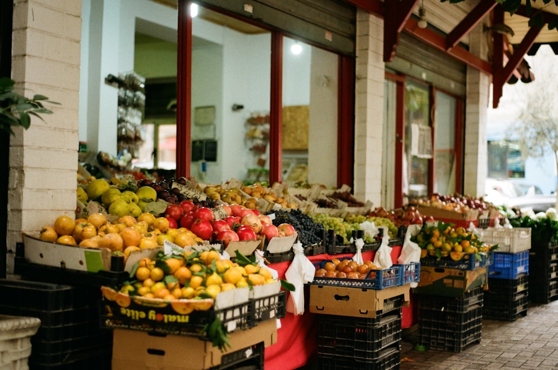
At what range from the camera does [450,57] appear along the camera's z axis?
1184 centimetres

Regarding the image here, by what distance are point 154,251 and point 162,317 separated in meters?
0.57

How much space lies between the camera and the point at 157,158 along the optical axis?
10.5 m

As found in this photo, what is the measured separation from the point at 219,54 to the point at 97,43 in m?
2.83

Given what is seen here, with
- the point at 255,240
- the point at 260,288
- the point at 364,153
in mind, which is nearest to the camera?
the point at 260,288

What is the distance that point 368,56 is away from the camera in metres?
8.39

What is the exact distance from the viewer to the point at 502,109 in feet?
81.1

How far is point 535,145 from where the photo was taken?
16969mm

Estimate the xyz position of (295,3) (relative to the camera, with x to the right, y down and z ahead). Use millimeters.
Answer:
(192, -2127, 7129)

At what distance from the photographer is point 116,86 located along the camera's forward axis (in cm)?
870

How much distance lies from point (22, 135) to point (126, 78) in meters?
5.24

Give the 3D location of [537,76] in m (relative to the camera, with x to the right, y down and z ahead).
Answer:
(7.64, -3.21, 18.00)

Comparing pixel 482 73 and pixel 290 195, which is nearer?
pixel 290 195

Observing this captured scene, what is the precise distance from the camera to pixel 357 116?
334 inches

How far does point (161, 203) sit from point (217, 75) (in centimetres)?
679

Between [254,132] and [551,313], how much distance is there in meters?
5.93

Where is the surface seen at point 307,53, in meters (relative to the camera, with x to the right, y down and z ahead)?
(0.41, -1.89, 8.74)

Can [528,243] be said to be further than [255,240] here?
Yes

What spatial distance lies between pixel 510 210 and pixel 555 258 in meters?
2.37

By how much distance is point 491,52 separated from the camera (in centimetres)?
1345

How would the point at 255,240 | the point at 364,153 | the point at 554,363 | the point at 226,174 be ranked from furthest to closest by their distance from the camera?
the point at 226,174
the point at 364,153
the point at 554,363
the point at 255,240

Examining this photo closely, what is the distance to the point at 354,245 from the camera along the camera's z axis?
5.52 metres

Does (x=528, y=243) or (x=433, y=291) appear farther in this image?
(x=528, y=243)
